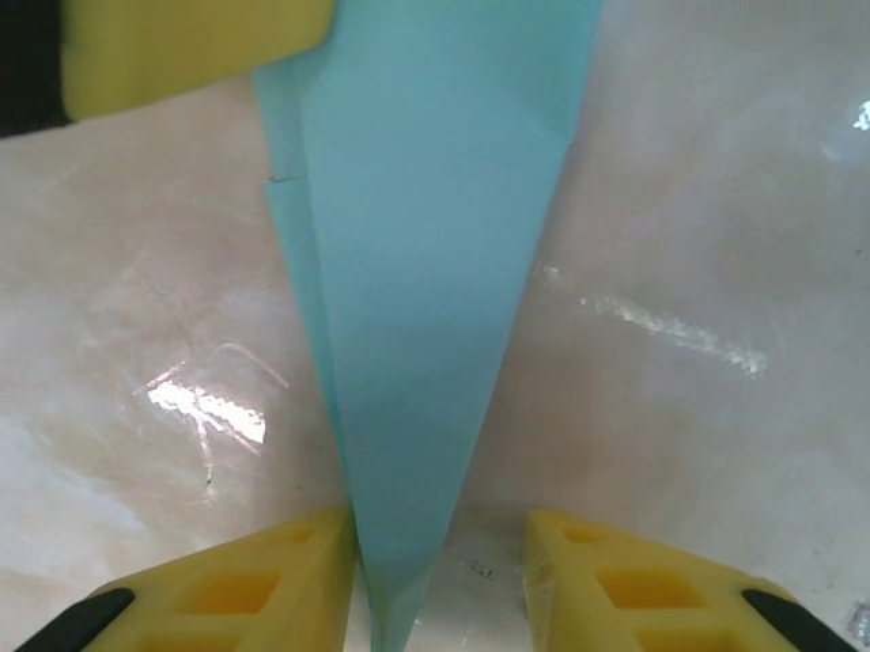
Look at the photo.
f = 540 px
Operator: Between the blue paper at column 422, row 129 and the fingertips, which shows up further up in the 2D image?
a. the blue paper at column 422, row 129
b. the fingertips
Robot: a. the blue paper at column 422, row 129
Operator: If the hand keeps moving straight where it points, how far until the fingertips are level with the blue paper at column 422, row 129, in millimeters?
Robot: 7 mm
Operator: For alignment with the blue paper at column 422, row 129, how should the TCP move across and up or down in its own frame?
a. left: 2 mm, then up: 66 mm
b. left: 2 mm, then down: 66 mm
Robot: a. left: 2 mm, then up: 66 mm
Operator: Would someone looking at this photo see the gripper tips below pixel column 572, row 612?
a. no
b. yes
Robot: a. no
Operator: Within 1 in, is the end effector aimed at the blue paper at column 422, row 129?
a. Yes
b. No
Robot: b. No
